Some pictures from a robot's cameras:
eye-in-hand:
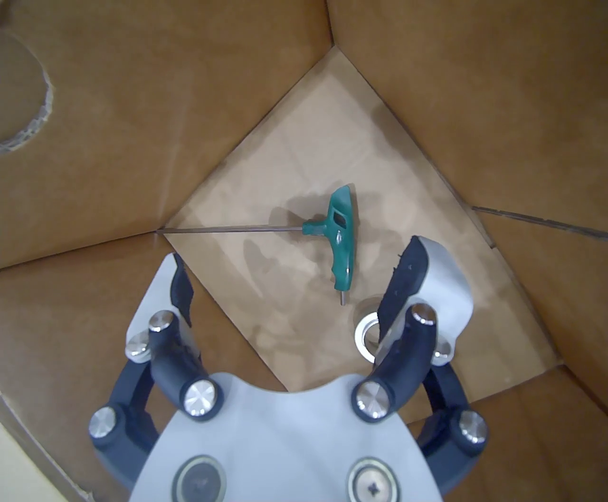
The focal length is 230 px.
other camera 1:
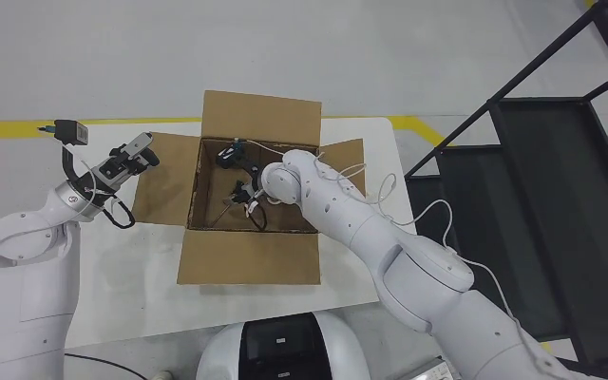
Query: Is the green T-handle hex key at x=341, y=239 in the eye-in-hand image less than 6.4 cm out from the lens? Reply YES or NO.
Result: NO.
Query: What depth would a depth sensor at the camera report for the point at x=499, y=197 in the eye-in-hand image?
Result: Roughly 10.4 cm.
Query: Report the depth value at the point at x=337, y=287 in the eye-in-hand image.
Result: Roughly 16.9 cm.
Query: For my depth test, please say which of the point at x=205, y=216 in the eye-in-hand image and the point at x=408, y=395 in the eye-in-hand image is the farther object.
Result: The point at x=205, y=216 in the eye-in-hand image.
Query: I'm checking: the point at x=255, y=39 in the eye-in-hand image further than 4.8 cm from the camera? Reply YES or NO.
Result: YES.
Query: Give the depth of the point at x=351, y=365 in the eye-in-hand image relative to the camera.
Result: Roughly 19.9 cm.
